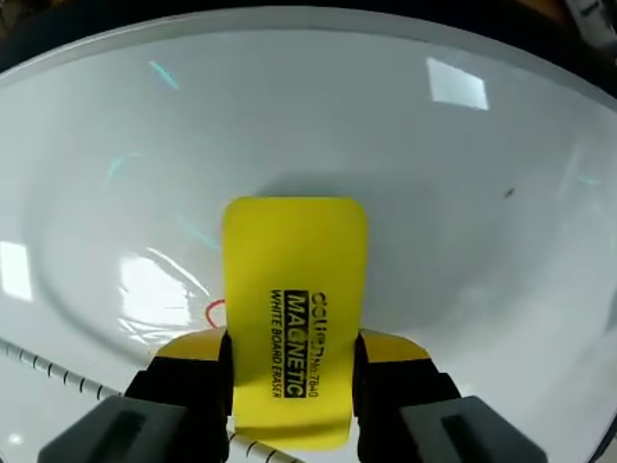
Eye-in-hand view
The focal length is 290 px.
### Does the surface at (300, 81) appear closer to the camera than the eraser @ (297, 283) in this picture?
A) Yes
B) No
B)

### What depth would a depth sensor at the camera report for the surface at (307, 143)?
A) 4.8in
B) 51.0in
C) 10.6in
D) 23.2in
A)

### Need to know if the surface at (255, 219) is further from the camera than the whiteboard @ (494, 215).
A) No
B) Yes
A)

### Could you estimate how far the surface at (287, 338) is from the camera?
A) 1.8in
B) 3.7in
B)

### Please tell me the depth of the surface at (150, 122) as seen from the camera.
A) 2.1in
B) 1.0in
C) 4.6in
C)

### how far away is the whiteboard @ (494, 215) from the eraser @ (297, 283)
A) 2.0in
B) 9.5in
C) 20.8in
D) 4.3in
D)

